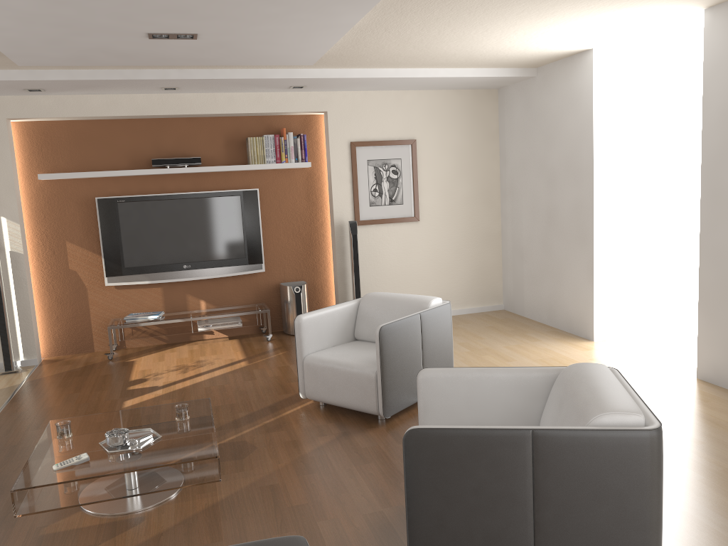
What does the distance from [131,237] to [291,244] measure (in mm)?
1633

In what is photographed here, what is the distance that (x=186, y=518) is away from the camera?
9.96 feet

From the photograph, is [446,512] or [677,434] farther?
[677,434]

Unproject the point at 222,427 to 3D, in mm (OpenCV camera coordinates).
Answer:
(-940, 1025, 4181)

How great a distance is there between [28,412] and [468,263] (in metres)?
4.61

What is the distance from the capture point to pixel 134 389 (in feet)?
16.8

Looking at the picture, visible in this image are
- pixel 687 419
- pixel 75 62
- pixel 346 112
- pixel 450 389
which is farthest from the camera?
pixel 346 112

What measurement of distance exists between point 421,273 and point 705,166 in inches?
129

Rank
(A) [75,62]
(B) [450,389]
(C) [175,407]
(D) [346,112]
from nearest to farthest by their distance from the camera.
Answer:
(B) [450,389], (C) [175,407], (A) [75,62], (D) [346,112]

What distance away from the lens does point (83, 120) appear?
242 inches

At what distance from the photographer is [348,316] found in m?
4.79

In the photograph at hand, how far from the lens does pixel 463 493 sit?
2293 millimetres

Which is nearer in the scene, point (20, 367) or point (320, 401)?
point (320, 401)

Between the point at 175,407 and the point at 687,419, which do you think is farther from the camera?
the point at 687,419

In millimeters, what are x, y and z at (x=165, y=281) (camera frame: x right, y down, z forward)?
(-2035, 91, 6456)

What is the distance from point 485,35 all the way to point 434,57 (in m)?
0.78

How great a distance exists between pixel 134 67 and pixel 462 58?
280cm

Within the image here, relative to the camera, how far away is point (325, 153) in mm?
6844

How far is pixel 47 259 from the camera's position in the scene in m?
6.19

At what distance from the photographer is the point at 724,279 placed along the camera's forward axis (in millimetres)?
4313

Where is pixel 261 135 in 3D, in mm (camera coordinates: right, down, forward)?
(-1073, -1447, 6631)

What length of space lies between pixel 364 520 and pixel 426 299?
1.93 metres

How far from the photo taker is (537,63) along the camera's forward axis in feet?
19.8
